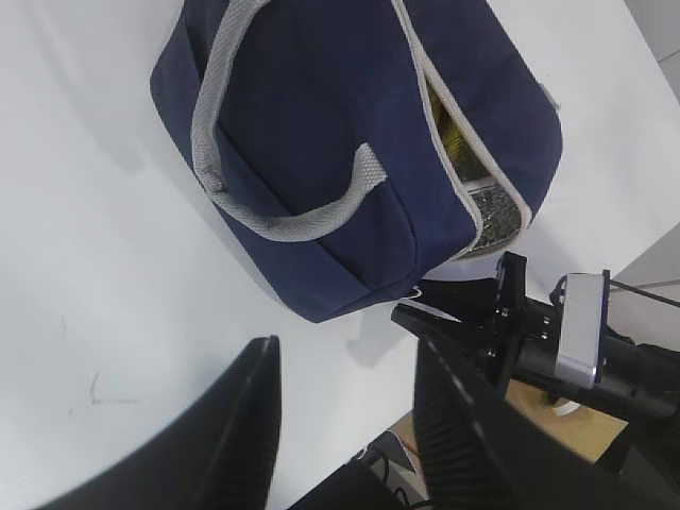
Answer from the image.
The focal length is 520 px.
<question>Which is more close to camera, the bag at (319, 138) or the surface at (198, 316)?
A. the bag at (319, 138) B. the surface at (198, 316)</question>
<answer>A</answer>
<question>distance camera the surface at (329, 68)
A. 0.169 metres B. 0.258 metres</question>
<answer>B</answer>
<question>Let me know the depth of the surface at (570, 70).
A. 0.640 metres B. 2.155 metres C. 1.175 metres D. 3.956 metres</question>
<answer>A</answer>
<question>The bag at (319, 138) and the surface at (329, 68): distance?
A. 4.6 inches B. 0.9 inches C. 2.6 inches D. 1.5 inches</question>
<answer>D</answer>
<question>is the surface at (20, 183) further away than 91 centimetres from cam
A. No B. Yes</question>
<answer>A</answer>
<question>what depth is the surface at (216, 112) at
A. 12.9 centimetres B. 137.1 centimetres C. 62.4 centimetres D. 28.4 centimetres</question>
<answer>D</answer>
